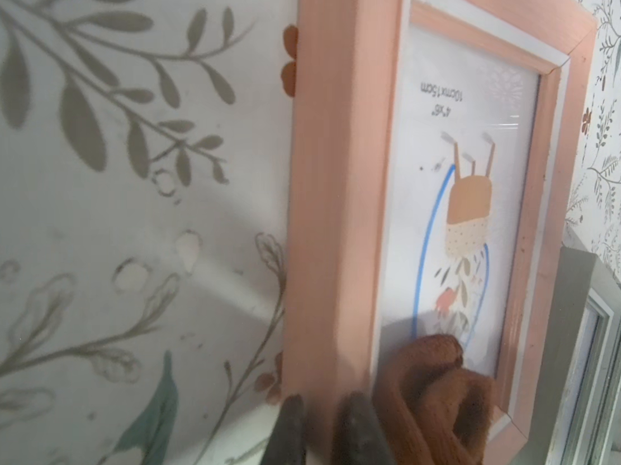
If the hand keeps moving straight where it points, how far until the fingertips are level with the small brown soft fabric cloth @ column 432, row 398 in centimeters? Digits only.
1.4

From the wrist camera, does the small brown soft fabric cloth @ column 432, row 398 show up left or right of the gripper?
right

